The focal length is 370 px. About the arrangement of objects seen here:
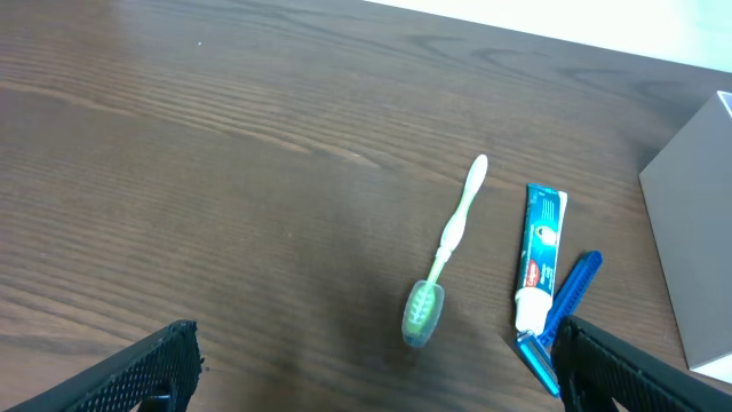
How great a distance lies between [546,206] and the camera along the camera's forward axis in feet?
0.941

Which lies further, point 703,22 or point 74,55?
point 703,22

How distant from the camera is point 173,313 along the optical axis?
0.707 feet

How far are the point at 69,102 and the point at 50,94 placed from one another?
0.86 inches

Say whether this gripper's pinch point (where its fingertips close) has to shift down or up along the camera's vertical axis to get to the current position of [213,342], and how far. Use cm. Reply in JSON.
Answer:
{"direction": "down", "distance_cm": 4.3}

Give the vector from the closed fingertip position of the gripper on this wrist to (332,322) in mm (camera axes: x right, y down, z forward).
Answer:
(-21, 35, 127)

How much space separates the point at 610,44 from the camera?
52.5cm

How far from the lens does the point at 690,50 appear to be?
51.3 cm

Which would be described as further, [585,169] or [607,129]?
[607,129]

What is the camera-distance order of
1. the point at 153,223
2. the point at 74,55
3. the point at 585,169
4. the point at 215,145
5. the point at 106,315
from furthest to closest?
1. the point at 74,55
2. the point at 585,169
3. the point at 215,145
4. the point at 153,223
5. the point at 106,315

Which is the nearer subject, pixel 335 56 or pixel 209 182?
pixel 209 182

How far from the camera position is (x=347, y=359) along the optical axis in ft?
0.687

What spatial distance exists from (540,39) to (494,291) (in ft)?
1.429

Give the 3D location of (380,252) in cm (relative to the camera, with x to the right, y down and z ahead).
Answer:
(0.8, 3.2, 25.9)

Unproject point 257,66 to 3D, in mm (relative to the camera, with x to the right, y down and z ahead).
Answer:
(-118, -149, 395)

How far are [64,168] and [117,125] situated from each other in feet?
0.186

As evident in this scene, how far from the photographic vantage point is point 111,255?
234mm

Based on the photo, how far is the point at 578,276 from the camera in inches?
9.94

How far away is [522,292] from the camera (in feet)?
0.760

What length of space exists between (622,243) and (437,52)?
0.303m

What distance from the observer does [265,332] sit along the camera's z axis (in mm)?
214

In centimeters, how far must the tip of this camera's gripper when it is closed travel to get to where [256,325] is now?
14.1

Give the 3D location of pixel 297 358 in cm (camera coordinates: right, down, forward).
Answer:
(-4.0, 8.5, 20.6)

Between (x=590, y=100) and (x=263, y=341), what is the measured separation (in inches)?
17.10

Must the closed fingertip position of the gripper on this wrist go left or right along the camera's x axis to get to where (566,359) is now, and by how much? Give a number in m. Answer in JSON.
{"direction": "right", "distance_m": 0.049}

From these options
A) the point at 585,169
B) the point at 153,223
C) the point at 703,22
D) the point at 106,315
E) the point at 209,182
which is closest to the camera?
the point at 106,315

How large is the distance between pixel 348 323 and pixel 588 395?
156 millimetres
